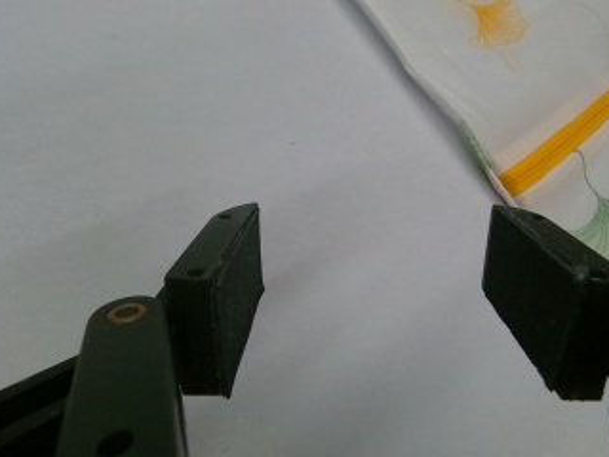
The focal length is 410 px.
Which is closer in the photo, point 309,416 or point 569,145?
point 309,416

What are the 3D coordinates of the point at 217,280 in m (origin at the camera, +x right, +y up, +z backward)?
(-0.015, -0.009, -0.074)

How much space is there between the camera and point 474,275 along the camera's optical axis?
0.548ft

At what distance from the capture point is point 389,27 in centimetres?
20.0

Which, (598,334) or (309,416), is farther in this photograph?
(309,416)

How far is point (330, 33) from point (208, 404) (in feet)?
0.539

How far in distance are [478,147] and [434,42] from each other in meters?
0.061

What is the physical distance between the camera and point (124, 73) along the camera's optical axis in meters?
0.163

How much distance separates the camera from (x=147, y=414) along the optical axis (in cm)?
5.1

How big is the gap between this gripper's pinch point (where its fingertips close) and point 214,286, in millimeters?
51

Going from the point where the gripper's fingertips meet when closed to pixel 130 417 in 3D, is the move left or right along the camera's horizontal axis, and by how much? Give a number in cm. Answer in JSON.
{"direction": "left", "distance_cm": 3.9}

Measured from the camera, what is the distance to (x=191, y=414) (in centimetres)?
13.1

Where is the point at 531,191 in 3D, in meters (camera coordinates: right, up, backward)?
(0.108, 0.018, -0.187)

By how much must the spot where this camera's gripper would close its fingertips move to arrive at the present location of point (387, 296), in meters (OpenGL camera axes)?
(0.014, -0.019, -0.044)

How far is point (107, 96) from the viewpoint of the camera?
6.25 inches

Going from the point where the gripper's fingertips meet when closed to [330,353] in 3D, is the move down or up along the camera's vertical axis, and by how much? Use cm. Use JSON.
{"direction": "down", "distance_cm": 3.7}

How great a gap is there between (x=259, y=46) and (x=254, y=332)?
0.397ft

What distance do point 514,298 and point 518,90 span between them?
162 millimetres

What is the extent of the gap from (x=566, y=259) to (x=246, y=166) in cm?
11.7

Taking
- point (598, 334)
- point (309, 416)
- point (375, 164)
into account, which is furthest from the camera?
point (375, 164)

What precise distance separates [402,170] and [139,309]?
0.132m

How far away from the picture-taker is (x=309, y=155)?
168mm

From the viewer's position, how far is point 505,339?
160 mm

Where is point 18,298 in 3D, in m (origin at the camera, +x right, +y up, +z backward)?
(-0.087, -0.021, -0.131)

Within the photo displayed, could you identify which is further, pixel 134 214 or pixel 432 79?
pixel 432 79

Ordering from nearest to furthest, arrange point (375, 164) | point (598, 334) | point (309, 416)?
point (598, 334) → point (309, 416) → point (375, 164)

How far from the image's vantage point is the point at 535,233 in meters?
0.082
